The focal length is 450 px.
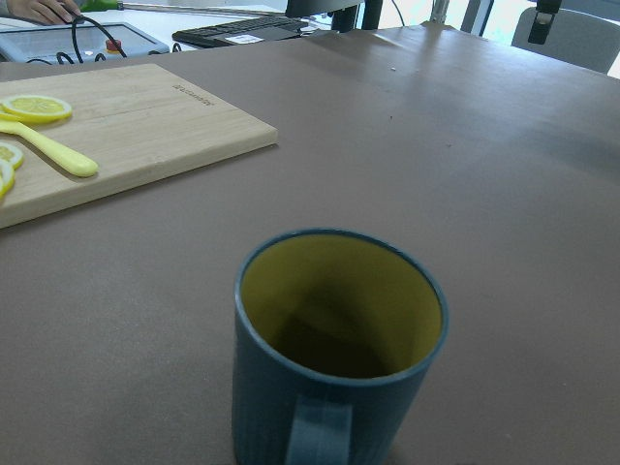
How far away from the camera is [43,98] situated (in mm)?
441

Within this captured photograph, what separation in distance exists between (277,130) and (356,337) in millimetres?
314

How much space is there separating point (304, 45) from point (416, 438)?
0.79 metres

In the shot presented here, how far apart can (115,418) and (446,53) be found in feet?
3.28

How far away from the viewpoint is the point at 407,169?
0.49m

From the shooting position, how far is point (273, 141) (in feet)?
1.60

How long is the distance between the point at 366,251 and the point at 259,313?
0.06 m

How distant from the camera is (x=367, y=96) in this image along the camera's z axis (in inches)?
26.42

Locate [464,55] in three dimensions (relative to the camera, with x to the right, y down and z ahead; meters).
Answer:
(0.343, -0.400, 1.004)

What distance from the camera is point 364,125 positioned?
575 mm

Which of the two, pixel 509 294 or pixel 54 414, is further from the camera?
pixel 509 294

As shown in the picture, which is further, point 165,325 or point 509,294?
point 509,294

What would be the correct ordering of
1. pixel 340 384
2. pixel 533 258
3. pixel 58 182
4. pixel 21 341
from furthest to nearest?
pixel 533 258
pixel 58 182
pixel 21 341
pixel 340 384

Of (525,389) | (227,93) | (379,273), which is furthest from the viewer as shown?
(227,93)

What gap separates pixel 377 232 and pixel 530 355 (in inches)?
5.85

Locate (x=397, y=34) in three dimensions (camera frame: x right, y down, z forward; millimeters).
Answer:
(210, -484, 1084)

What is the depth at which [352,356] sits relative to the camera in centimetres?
23.3

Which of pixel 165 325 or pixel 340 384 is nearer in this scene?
pixel 340 384

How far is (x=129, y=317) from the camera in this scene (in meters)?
0.27

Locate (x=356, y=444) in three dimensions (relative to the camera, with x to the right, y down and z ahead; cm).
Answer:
(1.6, 7.4, 16.0)

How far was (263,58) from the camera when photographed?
0.75 m

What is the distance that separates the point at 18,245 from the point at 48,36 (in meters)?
0.83

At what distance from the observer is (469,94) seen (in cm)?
76.0
